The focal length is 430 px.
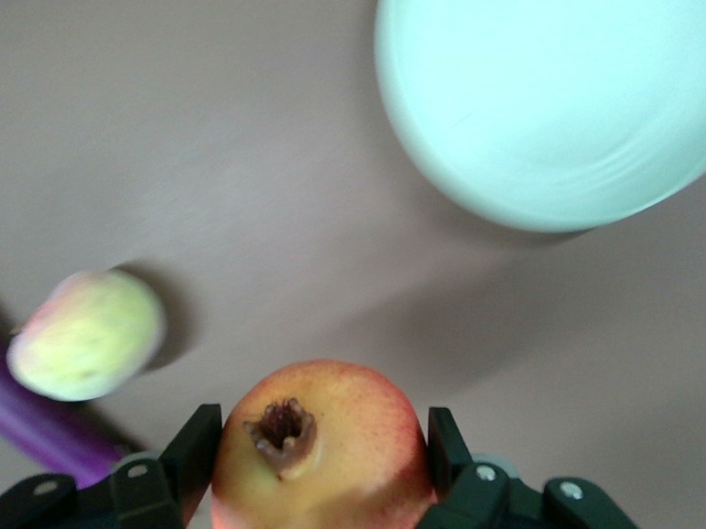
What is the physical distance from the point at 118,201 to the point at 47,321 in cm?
9.6

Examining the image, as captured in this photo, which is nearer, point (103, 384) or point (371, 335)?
point (103, 384)

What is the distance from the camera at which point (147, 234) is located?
0.971 ft

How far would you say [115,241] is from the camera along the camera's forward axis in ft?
0.975

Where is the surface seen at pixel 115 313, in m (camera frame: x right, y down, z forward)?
(-0.139, 0.027, 0.245)

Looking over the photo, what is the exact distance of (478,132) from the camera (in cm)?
27.2

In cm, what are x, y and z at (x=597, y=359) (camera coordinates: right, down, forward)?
(17.1, 6.7, 30.1)

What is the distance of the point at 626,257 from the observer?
289mm

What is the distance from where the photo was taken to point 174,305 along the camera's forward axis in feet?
0.995

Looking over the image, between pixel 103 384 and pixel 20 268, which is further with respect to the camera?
pixel 20 268

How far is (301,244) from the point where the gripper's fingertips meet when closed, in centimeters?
15.3

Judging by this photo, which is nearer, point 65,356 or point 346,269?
point 65,356

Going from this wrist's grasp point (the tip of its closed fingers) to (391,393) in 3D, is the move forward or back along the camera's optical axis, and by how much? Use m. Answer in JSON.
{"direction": "back", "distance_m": 0.019}

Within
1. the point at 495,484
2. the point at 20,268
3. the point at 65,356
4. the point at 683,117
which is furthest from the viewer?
the point at 20,268

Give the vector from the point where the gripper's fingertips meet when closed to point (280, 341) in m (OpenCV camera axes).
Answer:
(-0.043, -0.006, 0.141)

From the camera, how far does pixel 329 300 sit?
0.983 ft

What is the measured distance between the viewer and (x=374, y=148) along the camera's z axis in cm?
28.2

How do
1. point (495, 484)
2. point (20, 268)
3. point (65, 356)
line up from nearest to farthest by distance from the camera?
point (495, 484)
point (65, 356)
point (20, 268)

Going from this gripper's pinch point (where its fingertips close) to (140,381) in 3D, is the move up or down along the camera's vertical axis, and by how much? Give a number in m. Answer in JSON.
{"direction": "down", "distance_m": 0.026}

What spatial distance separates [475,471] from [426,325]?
19.2 centimetres

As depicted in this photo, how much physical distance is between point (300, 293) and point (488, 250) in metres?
0.132

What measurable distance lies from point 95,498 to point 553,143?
0.289 meters

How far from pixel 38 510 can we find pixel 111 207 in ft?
0.792

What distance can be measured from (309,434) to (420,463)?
0.124 ft

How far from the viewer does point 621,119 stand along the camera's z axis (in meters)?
0.270

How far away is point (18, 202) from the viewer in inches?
11.59

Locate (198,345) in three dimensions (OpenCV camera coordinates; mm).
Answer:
(-114, 57, 307)
